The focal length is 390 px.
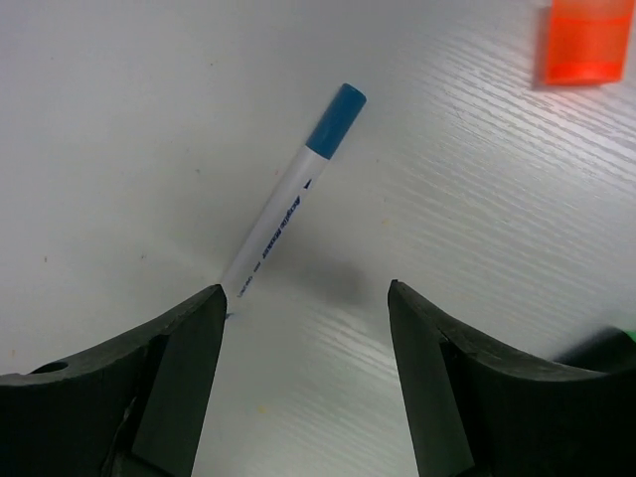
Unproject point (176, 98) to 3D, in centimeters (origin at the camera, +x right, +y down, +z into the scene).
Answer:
(-6.5, -6.5, 17.7)

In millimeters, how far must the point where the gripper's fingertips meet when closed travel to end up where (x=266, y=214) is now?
47

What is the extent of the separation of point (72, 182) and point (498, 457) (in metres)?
0.209

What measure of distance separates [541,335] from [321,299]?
0.099 m

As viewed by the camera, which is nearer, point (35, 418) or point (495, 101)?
point (35, 418)

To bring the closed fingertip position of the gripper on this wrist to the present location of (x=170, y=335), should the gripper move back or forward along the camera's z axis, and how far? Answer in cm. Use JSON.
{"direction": "back", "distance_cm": 5.3}

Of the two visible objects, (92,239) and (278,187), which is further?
(92,239)

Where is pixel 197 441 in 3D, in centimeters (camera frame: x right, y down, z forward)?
(-3.7, 6.0, 11.6)

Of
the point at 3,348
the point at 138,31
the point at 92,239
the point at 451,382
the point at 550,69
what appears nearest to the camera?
the point at 451,382

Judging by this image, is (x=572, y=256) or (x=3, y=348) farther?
(x=3, y=348)

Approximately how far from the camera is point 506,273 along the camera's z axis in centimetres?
17.0

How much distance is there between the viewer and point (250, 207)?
0.594 feet

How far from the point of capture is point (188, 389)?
0.356 feet

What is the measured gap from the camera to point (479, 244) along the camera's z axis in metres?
0.169

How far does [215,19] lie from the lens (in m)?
0.168

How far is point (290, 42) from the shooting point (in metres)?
0.165

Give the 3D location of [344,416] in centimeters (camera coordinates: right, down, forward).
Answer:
(1.2, 8.7, 19.4)

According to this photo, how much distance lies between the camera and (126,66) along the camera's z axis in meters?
0.177

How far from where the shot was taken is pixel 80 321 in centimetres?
20.7

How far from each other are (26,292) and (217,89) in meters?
0.151

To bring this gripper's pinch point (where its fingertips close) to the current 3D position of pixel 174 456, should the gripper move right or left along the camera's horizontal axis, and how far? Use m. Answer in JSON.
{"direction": "left", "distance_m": 0.032}

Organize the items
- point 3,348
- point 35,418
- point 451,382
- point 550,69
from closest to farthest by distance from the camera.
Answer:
point 35,418 → point 451,382 → point 550,69 → point 3,348

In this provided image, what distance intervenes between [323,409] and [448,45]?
0.175 m

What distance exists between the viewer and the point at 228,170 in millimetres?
179

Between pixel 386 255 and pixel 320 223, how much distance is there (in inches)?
1.29

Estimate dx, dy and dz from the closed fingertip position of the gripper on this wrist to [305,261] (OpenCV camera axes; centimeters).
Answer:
(-0.1, -1.0, 3.3)

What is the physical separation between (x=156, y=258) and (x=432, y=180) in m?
0.136
